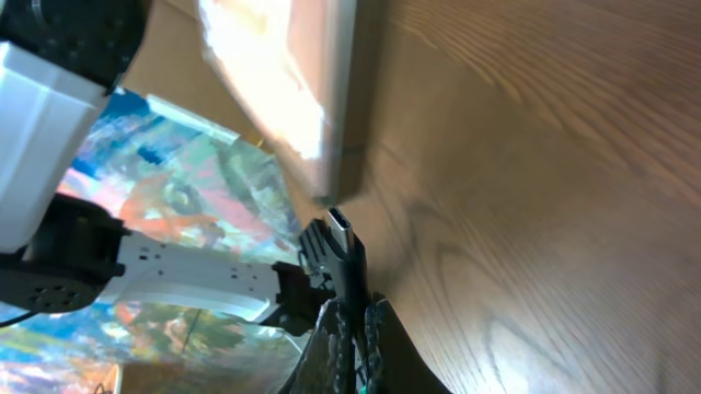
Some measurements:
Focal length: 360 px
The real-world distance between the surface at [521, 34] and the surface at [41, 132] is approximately 0.57 metres.
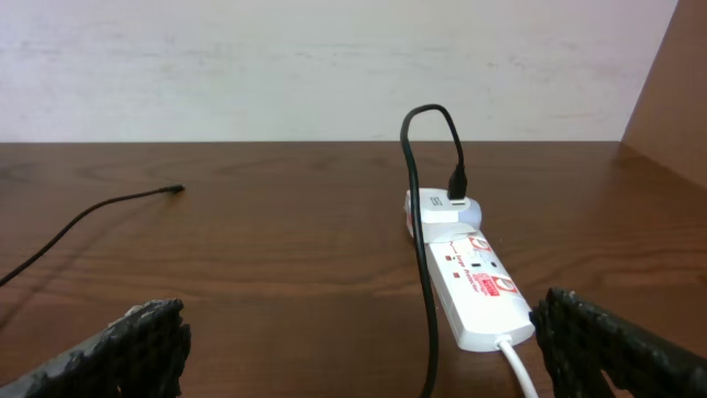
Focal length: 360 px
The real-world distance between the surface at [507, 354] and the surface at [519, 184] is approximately 0.31 metres.
